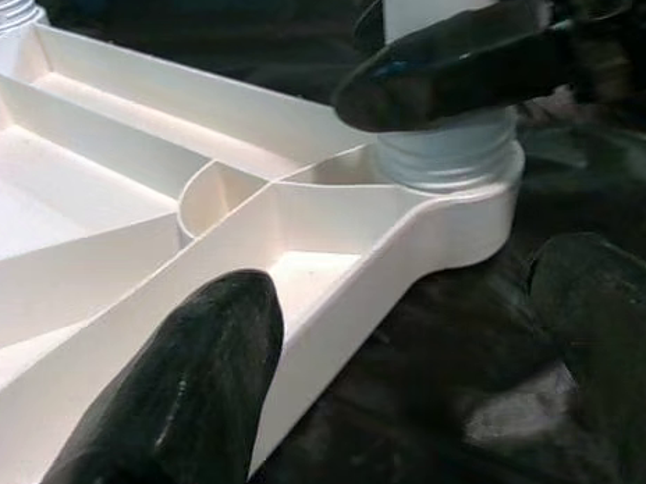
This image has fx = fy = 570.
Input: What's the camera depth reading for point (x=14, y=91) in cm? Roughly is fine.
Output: About 27 cm from the camera.
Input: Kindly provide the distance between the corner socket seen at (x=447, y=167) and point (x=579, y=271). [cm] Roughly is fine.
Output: The distance is about 7 cm.
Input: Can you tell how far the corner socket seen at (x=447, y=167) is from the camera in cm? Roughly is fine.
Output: 15 cm from the camera.
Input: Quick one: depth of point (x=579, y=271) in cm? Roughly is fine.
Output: Close to 8 cm.
